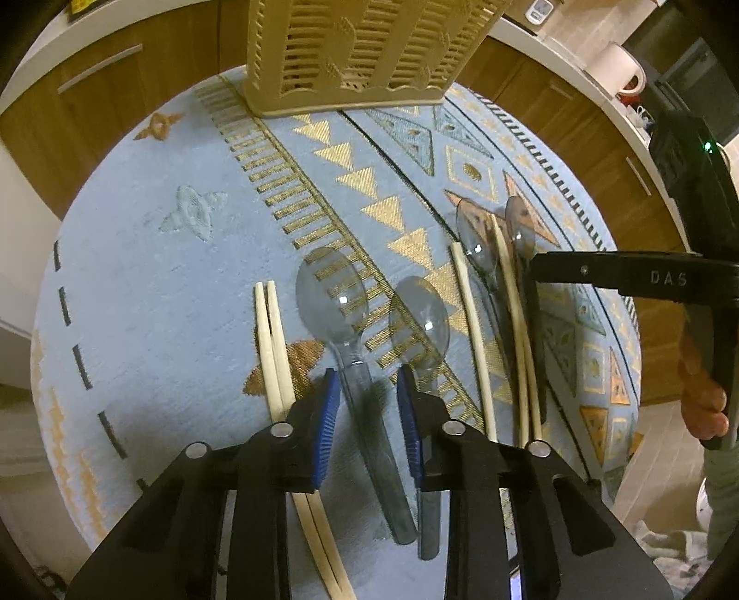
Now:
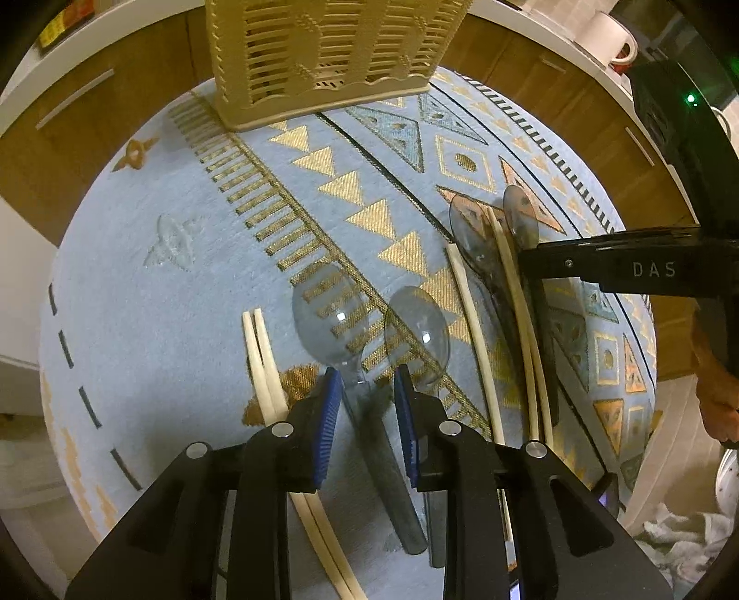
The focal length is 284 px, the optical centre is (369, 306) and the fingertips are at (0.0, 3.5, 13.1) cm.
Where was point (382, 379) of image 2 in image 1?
[384, 360]
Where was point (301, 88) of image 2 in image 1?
[328, 86]
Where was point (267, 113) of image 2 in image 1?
[293, 105]
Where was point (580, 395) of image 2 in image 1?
[567, 399]
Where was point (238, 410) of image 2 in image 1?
[241, 378]
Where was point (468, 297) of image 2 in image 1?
[468, 292]
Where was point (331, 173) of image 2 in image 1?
[349, 167]
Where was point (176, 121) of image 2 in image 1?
[203, 101]
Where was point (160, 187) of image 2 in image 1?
[183, 160]
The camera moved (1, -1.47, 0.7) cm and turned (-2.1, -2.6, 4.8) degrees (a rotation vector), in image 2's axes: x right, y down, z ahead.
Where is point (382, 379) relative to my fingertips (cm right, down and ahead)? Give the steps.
In image 1: (384, 360)
Lens distortion: small
Without the rotation = (384, 360) rotated by (2.1, 2.6, -4.8) degrees = (401, 348)
Shift in y = 348 − 379 = -31 px
Pixels from centre = 348 − 306 = 42 px
Depth = (focal length × move down − pixels from centre × move ahead) ÷ shift = (284 × (-1.47) − 42 × 0.7) ÷ (-31) = (-417.48 − 29.4) ÷ (-31) = -446.88 ÷ (-31) = 14.4 cm
Right of the camera = (x − centre x) × depth ÷ focal length = (382 − 369) × 14.4 ÷ 284 = 0.7 cm
Down from the camera = (y − centre y) × depth ÷ focal length = (379 − 306) × 14.4 ÷ 284 = 3.7 cm
Offset = (right, down, depth) − fingertips = (0.7, 3.7, 14.4) − (0.0, 3.5, 13.1) = (0.7, 0.2, 1.3) cm
Would the fingertips close on that exact spot? maybe
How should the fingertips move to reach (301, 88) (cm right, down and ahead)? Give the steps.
In image 1: (328, 86)
Lens distortion: too large to triangulate
Estimated depth ≈ 14.7 cm
Right of the camera ≈ -4.6 cm
Down from the camera ≈ -14.8 cm
Offset = (right, down, depth) − fingertips = (-4.6, -14.8, 14.7) − (0.0, 3.5, 13.1) = (-4.6, -18.3, 1.6) cm
Would the fingertips close on that exact spot? no
